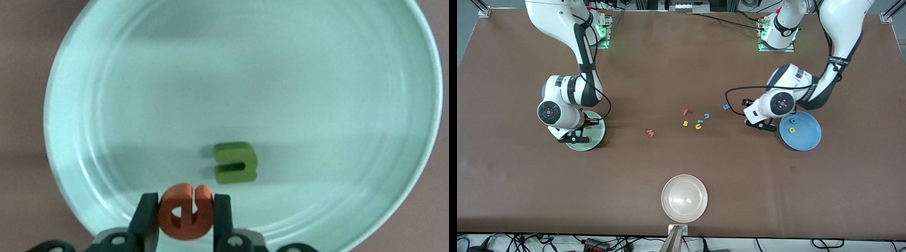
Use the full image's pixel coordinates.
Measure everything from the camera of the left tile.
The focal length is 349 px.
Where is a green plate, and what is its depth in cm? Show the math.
Position in the image: (280, 34)
Endpoints: (52, 66), (441, 105)
Size in the image = sqrt((441 - 52)^2 + (105 - 66)^2) = 391 px
True size ≈ 18.9 cm
Distance = focal length * true size / size in the image = 349 * 18.9 / 391 = 16.9 cm
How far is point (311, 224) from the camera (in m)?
0.215
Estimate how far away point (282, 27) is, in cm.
17.7
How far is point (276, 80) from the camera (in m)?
0.188
